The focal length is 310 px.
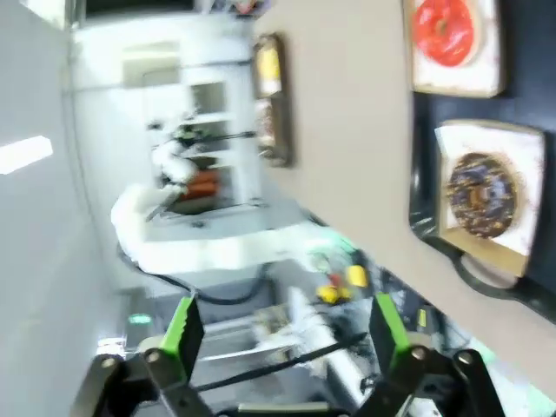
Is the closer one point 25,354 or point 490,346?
point 490,346

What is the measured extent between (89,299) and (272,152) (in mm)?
3211

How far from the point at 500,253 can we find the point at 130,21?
4.37m

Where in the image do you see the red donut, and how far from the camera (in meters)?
[443,31], 0.269 meters

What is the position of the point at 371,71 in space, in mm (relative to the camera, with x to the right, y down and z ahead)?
(153, -238, 470)

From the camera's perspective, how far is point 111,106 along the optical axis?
3434 millimetres

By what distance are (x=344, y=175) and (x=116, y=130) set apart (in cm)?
378.7

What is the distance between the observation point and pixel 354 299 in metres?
0.98

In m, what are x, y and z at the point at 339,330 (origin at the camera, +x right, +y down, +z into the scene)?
(0.208, 0.397, 1.028)

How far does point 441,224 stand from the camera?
369 mm

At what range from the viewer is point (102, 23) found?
3.03m

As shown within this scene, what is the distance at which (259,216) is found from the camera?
4554 millimetres

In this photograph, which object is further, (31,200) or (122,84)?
(122,84)

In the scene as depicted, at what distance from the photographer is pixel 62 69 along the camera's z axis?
111.40 inches

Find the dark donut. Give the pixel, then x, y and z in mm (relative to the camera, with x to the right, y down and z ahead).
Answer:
(479, 195), at (213, -21, 287)

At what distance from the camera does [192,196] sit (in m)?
4.00

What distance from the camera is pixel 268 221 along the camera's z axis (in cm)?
451.1

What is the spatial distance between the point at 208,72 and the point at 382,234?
3.85 meters

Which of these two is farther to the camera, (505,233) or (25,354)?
(25,354)
